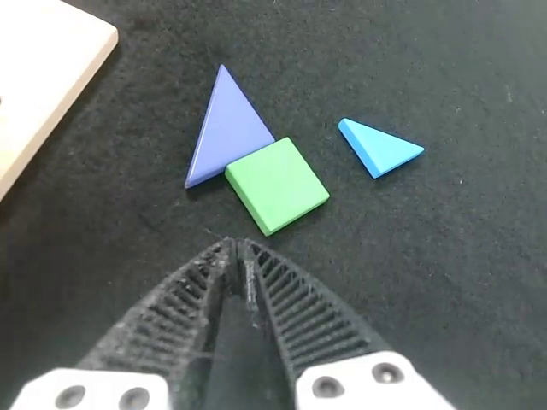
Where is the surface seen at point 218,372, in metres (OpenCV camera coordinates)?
(-0.019, 0.065, 0.146)

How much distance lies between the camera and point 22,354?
0.434 ft

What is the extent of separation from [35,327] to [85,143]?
7.5cm

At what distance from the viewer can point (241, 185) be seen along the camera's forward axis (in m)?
0.17

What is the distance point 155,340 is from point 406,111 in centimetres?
18.8

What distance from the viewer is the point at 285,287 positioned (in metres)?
0.11

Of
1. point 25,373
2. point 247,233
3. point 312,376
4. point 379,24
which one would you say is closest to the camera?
point 312,376

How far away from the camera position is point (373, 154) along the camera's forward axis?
196 mm

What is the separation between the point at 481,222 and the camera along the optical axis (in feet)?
0.68

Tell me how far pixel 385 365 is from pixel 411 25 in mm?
233

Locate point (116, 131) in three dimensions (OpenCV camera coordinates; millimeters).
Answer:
(-67, -29, 171)

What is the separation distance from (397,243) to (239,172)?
84mm

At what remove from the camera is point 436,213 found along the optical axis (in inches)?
7.94

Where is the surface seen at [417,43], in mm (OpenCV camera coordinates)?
(94, -98, 246)

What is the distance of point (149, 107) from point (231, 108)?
1.48 inches

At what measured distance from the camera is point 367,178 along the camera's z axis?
198mm

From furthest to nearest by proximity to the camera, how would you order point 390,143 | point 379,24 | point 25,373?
point 379,24 > point 390,143 > point 25,373

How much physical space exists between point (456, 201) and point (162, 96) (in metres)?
0.16

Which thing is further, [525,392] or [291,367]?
[525,392]

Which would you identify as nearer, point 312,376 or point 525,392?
point 312,376

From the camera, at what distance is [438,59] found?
24.6 centimetres

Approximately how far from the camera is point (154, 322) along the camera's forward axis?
3.76 inches

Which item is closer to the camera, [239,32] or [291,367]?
[291,367]
